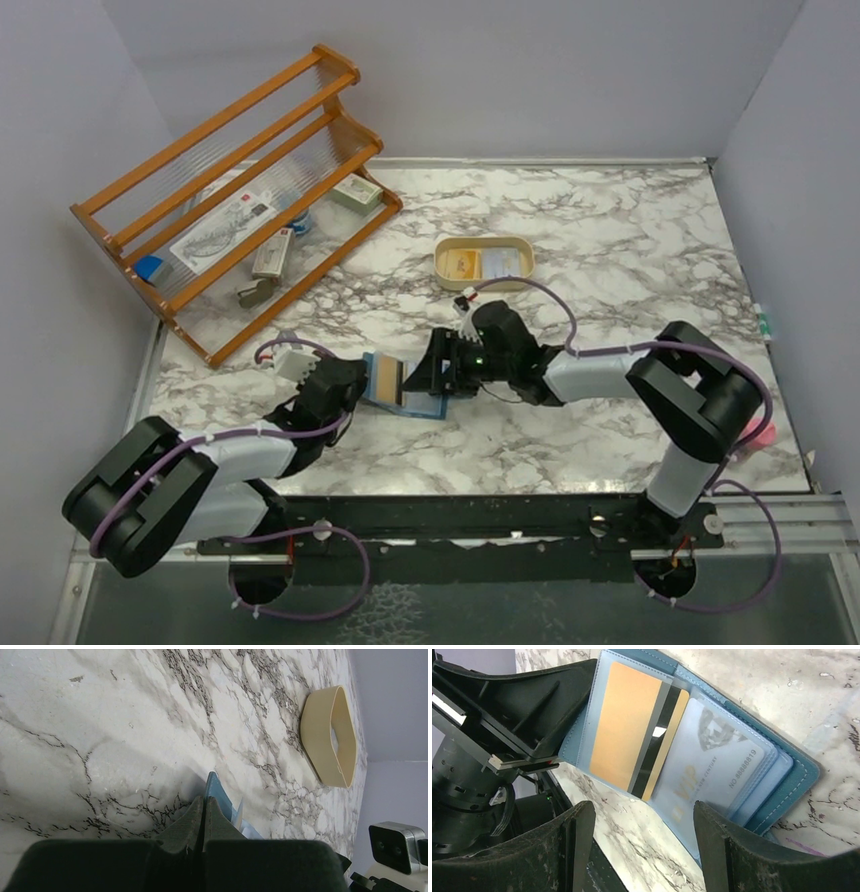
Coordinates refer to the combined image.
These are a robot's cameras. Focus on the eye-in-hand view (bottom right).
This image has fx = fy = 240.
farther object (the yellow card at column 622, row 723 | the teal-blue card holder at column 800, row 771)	yellow card
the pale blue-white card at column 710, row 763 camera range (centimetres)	13.6
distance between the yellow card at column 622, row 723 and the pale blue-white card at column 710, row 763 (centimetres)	6.6
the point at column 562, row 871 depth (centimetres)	9.7
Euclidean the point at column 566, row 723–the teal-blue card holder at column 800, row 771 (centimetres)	14.9
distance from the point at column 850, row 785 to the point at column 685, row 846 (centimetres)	10.1
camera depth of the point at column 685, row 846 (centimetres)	16.6
